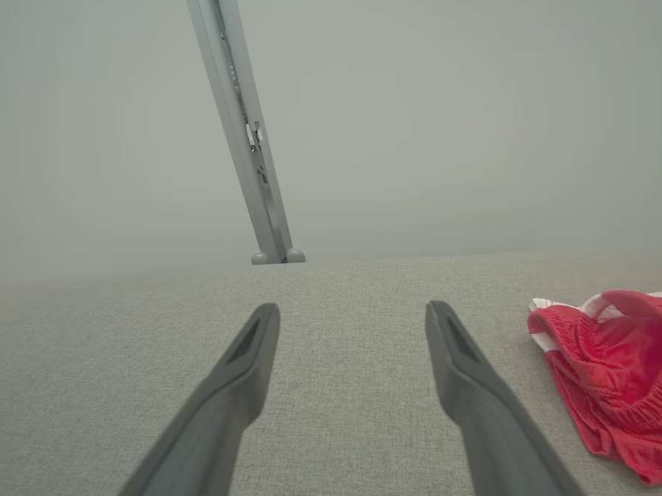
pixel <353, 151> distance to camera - 66.2 centimetres
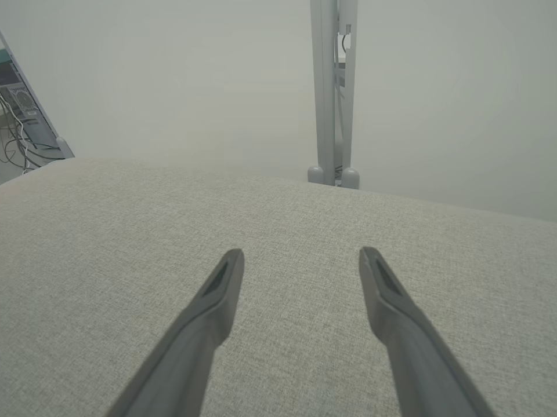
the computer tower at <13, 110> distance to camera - 141.1 centimetres
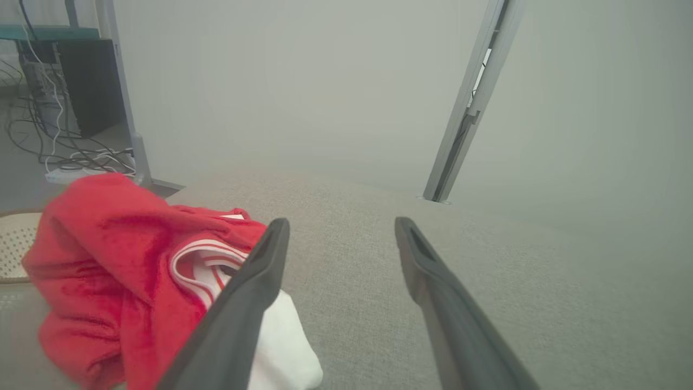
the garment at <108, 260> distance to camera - 16.8 centimetres
